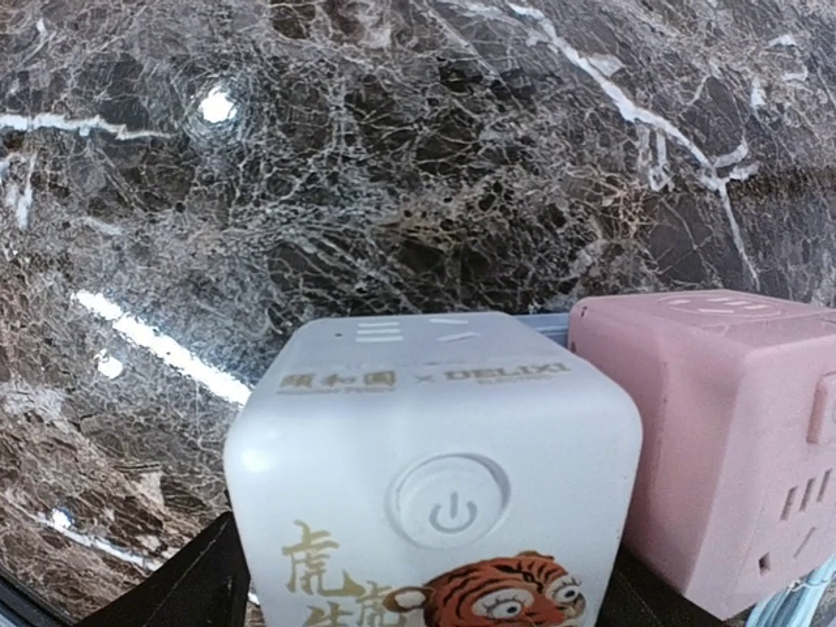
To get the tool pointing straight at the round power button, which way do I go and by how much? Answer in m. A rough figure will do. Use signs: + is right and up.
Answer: 0.01, 0.04
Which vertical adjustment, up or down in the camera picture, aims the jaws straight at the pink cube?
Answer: up
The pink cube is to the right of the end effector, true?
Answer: yes
